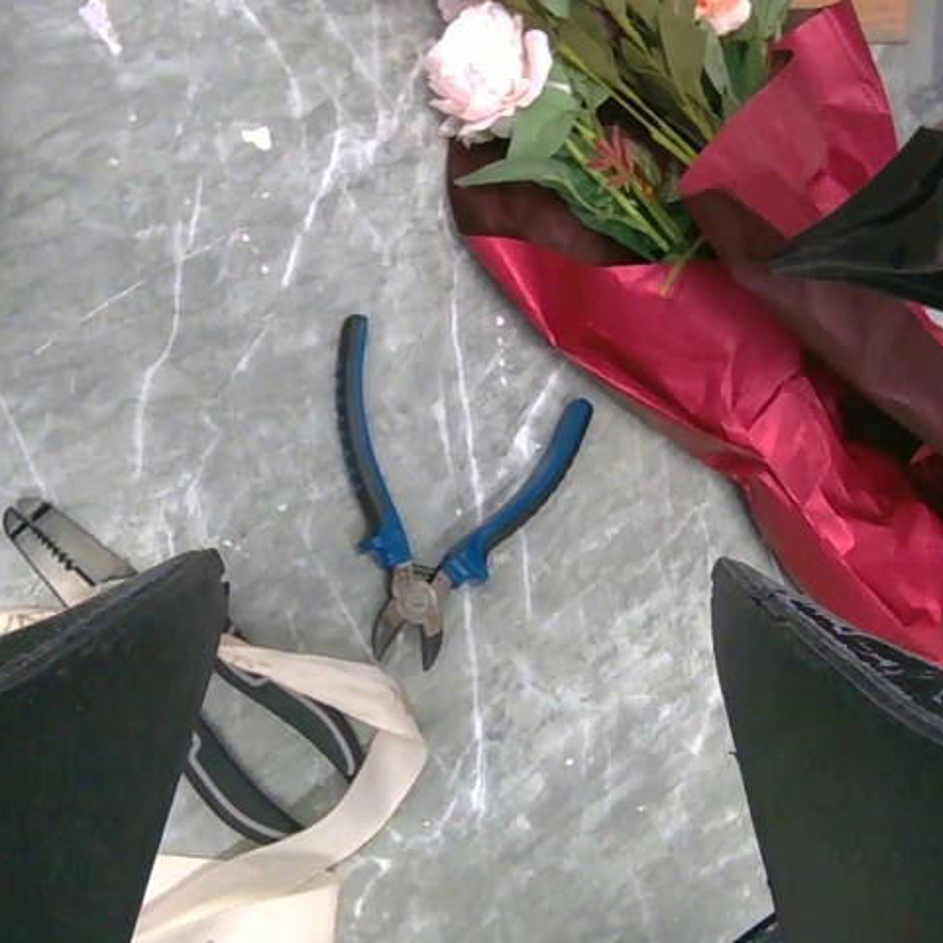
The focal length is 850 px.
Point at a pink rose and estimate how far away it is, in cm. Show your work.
Location: (486, 59)
Edges: (436, 42), (524, 105)
Apparent size = sqrt((524 - 436)^2 + (105 - 42)^2) = 108 px
Physical size ≈ 5.0 cm
Distance from the camera = focal length * physical size / apparent size = 850 * 5.0 / 108 = 39.4 cm
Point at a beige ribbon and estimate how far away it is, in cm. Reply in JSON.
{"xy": [260, 894], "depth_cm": 33.3}
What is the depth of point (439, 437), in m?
0.391
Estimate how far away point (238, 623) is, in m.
0.346
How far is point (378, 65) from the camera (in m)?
0.407
